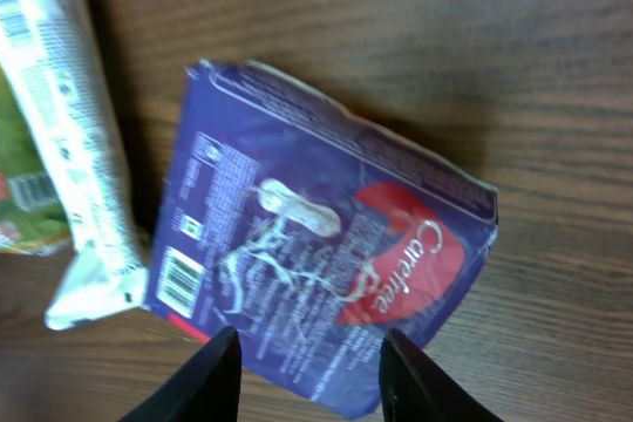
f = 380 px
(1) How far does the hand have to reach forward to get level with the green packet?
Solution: It's 117 millimeters.
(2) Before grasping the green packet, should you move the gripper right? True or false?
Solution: False.
